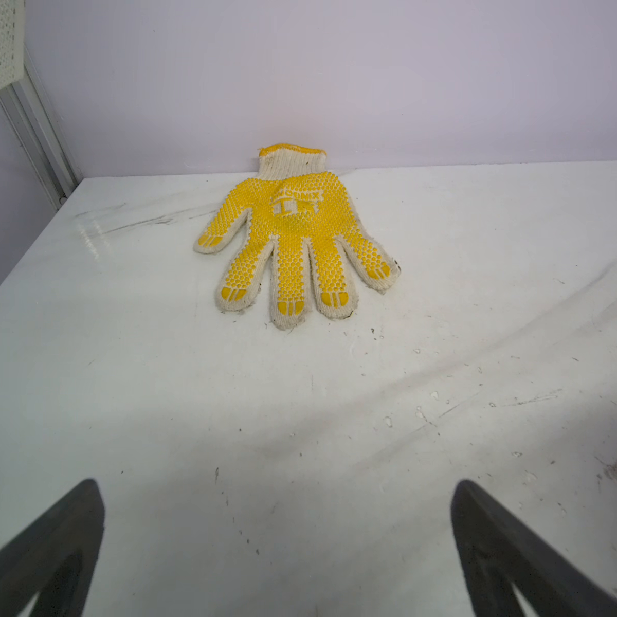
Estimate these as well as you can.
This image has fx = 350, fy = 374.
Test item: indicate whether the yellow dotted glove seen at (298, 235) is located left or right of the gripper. right
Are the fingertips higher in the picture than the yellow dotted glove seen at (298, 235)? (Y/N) N
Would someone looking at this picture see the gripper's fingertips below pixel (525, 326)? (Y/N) Y
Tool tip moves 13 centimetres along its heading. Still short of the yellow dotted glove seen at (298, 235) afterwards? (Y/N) Y
